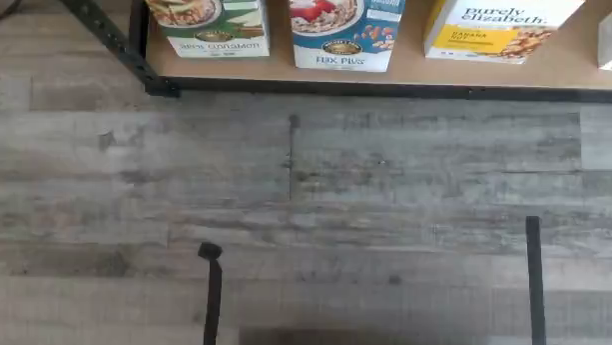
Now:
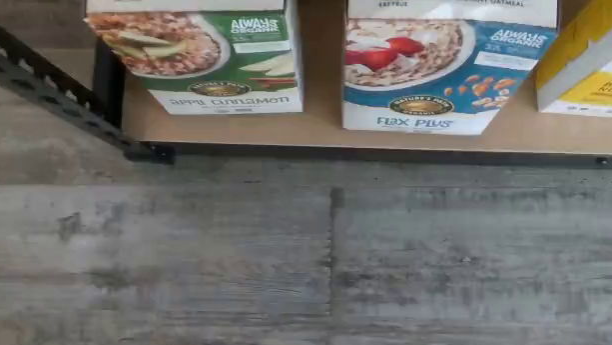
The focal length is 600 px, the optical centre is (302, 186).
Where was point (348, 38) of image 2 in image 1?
[290, 0]
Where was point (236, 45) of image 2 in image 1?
[225, 4]
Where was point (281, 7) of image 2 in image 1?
out of view
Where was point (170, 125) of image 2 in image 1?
[179, 65]
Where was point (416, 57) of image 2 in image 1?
[333, 13]
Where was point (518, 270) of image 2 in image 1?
[417, 169]
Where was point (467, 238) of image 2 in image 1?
[383, 148]
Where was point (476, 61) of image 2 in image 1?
[367, 16]
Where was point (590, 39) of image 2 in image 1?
[441, 5]
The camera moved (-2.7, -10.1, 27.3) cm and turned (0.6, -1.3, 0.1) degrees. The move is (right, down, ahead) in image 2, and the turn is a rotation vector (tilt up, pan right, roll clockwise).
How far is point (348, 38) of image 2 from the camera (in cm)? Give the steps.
Same point in image 1: (290, 0)
Lens distortion: small
Without the rotation = (290, 0) rotated by (-0.6, 1.3, -0.1) degrees = (303, 7)
Shift in x = 303 - 348 = -45 px
Pixels from centre = 303 - 302 = 1 px
Depth = (focal length * move right - pixels from centre * move ahead) / shift = (600 * (-2.7) - 1 * 27.3) / (-45) = (-1620 - 27.3) / (-45) = -1647.3 / (-45) = 36.6 cm
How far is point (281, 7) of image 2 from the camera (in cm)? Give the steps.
Same point in image 1: out of view, so can't triangulate
Estimated depth: about 36.3 cm
